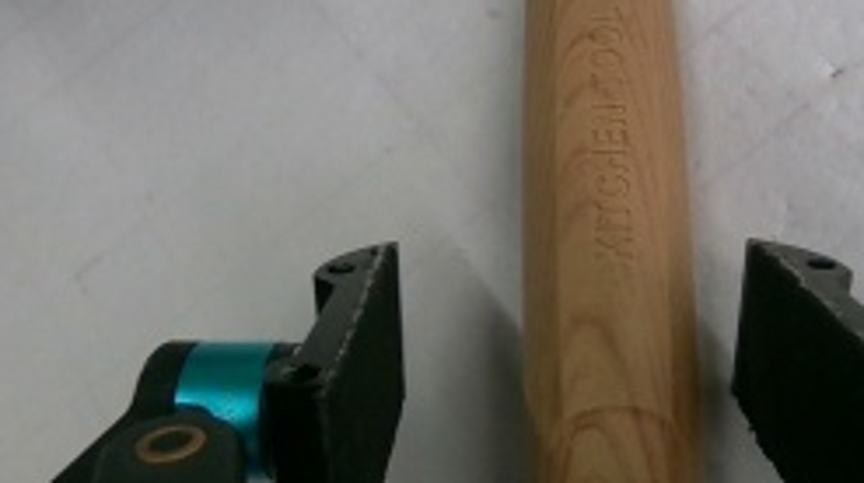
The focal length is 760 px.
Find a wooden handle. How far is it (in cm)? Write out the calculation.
Pixel: (610, 278)
Edges: (526, 197), (683, 189)
Size in pixels = sqrt((683 - 526)^2 + (197 - 189)^2) = 157 px
Actual size: about 2.2 cm
Distance from the camera = focal length * actual size / size in pixels = 760 * 2.2 / 157 = 10.6 cm
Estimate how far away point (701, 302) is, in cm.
11.2
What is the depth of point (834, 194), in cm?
11.3
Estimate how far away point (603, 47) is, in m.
0.112
